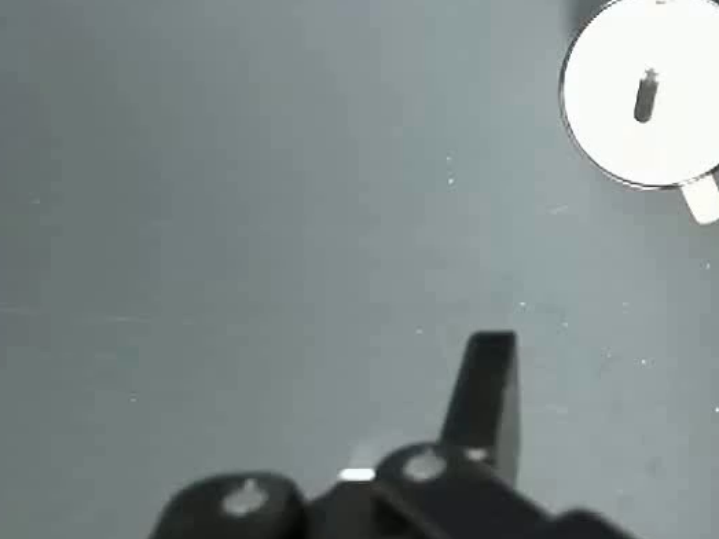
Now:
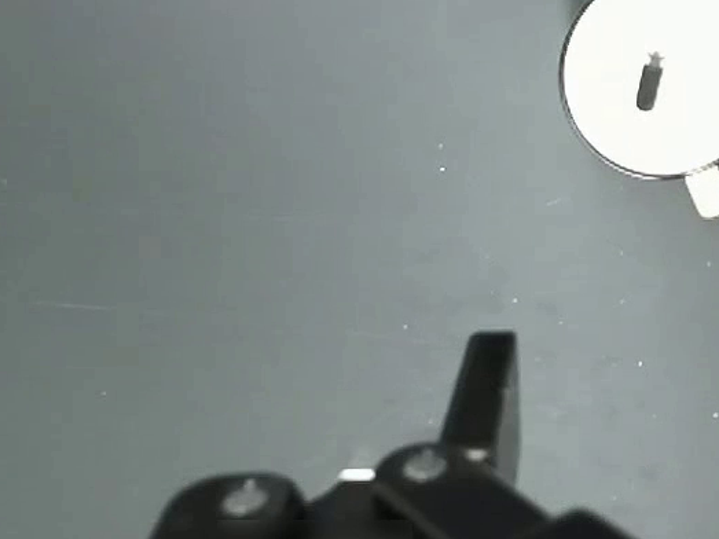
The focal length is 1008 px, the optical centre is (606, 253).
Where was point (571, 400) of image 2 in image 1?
[577, 400]
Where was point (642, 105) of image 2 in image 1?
[640, 117]
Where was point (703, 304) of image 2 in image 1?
[702, 306]
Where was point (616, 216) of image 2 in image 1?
[617, 223]
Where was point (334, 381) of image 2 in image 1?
[351, 386]
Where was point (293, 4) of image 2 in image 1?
[304, 28]
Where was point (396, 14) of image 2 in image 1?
[403, 35]
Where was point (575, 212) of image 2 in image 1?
[577, 220]
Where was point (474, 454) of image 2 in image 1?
on the gripper
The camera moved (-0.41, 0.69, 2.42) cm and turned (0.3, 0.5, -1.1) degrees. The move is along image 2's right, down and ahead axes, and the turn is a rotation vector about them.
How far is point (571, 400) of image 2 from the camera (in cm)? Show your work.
Same point in image 1: (577, 400)
Lens distortion: small
With the camera's turn undone = (577, 400) rotated by (-0.3, -0.5, 1.1) degrees = (565, 405)
Parallax in x = 565 - 571 = -6 px, too small to triangulate
Depth ~ 59.8 cm
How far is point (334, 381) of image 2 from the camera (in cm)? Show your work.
Same point in image 1: (351, 386)
Lens distortion: small
With the camera's turn undone = (351, 386) rotated by (-0.3, -0.5, 1.1) degrees = (339, 387)
Parallax in y = 387 - 381 = 6 px, too small to triangulate
Depth ~ 59.1 cm
